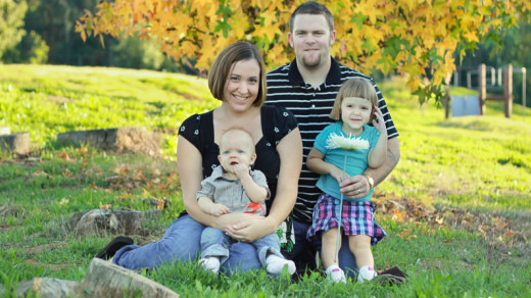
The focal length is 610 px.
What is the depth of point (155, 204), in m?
6.16
